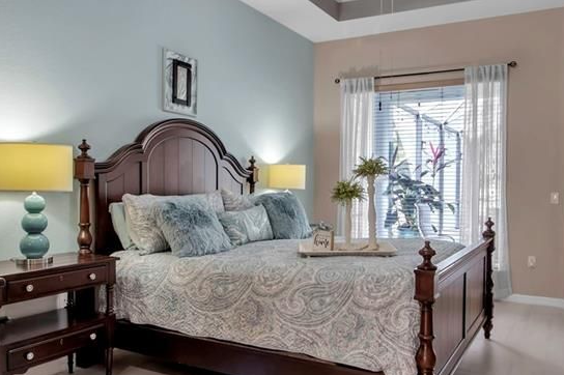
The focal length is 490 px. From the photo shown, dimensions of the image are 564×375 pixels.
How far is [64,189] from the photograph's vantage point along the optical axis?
278cm

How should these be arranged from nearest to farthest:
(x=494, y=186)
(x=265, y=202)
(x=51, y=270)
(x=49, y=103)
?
(x=51, y=270), (x=49, y=103), (x=265, y=202), (x=494, y=186)

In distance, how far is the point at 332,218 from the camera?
5.99 m

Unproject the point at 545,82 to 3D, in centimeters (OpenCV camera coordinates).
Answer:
(264, -104, 472)

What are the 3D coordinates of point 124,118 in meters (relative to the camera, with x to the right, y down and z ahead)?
(-1.14, -0.50, 3.68)

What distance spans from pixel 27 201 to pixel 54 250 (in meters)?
0.53

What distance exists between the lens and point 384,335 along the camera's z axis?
223 cm

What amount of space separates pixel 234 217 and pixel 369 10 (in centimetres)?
291

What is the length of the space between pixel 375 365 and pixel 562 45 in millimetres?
4003

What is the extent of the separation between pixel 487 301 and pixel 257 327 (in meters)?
2.08

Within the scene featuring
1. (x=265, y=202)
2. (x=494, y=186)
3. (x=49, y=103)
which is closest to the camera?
(x=49, y=103)

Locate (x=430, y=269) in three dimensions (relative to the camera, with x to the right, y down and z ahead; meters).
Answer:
(0.66, 0.36, 2.09)

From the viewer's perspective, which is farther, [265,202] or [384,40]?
[384,40]

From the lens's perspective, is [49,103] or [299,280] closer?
[299,280]

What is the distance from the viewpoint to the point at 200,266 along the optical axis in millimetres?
2834

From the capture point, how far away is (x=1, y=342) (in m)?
2.50

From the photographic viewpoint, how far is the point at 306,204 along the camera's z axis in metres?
6.01

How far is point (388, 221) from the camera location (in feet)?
18.4

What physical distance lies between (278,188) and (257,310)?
2.66 meters

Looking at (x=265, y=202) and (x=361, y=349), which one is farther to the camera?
(x=265, y=202)

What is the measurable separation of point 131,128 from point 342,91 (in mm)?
2927

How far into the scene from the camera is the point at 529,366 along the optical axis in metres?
3.13

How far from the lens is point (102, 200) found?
3405 millimetres
